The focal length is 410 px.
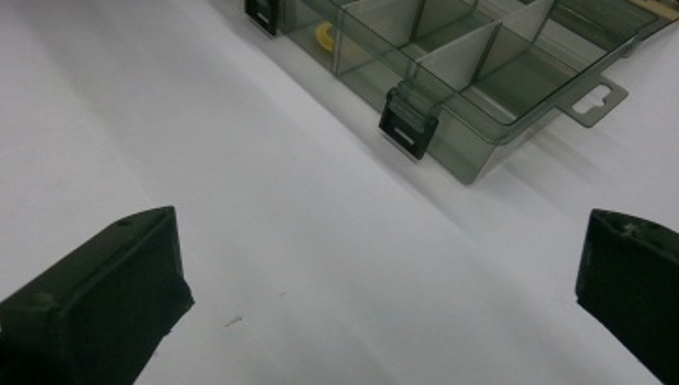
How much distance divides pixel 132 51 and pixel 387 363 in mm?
203

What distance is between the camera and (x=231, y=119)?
0.655ft

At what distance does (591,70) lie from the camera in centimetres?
19.3

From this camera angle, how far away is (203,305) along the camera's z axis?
0.146m

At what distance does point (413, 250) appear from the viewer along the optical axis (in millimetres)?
168

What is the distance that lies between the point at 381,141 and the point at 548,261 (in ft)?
0.305

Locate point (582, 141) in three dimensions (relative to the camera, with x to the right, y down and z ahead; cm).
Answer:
(13.3, -2.8, 22.1)

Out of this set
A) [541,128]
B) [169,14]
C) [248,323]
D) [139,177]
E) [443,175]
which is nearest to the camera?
[248,323]

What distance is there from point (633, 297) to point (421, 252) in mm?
95

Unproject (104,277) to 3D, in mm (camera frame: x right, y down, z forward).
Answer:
(-36, 13, 62)

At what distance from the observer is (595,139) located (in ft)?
0.730

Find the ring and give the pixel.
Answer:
(325, 34)

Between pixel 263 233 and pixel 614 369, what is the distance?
142 millimetres

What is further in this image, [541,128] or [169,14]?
[169,14]

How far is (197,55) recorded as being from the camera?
225 millimetres

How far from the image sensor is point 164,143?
18.6 centimetres

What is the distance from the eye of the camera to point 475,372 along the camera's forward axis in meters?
0.142

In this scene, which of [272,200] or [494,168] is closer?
[272,200]
